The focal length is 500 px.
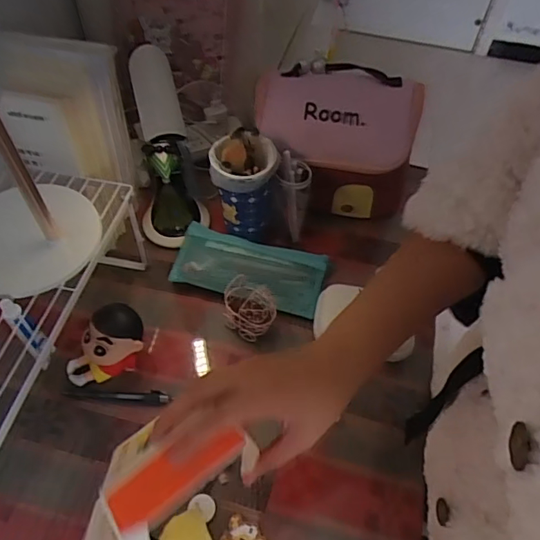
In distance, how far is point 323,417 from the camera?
379 millimetres

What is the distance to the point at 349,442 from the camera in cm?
57.2

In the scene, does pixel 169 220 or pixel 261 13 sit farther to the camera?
pixel 261 13

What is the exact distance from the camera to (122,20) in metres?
0.749

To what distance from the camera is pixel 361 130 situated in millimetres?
668

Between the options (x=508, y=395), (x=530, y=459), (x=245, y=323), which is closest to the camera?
(x=530, y=459)

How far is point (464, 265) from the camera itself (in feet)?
1.279

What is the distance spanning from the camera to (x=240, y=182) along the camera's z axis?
61.2 cm

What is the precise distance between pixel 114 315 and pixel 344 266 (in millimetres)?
335

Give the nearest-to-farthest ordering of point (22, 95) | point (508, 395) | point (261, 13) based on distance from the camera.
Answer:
point (508, 395)
point (22, 95)
point (261, 13)

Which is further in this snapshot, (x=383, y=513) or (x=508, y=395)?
(x=383, y=513)

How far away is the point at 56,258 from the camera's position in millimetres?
541

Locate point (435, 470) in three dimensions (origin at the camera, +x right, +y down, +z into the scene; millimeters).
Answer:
(141, 170, 420)

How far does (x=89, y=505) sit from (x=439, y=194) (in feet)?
1.571

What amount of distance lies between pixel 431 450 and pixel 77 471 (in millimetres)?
381

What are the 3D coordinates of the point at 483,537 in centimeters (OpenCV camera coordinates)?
(15.4, 19.2, 35.7)

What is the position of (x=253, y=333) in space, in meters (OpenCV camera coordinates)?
(-0.021, 0.082, 0.637)

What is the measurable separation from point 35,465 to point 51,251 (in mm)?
239

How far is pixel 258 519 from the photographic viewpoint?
532 mm

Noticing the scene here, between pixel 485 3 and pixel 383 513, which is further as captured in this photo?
pixel 485 3

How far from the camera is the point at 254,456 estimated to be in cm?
36.6

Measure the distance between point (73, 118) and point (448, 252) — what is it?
422 mm

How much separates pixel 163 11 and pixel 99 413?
564 millimetres
